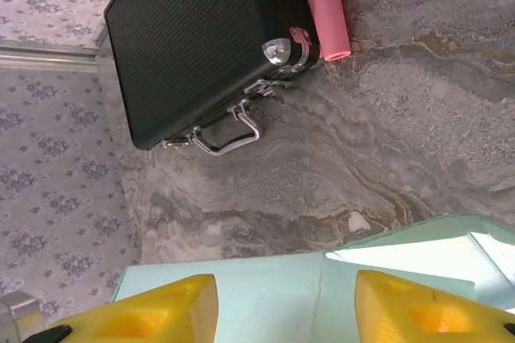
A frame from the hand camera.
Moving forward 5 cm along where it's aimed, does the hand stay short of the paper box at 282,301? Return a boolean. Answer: false
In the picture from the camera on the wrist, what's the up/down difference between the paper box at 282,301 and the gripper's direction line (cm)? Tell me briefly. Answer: I'd say 4.0 cm down.
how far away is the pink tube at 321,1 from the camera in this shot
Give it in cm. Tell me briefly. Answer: Looks like 26.4 cm.
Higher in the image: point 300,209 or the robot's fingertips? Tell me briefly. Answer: In the image, point 300,209 appears higher than the robot's fingertips.
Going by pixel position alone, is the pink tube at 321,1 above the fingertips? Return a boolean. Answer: True.
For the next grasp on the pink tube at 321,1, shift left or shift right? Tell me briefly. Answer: The answer is right.
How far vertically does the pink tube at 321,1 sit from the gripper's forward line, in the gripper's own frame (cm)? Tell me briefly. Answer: Looks like 7.0 cm up.
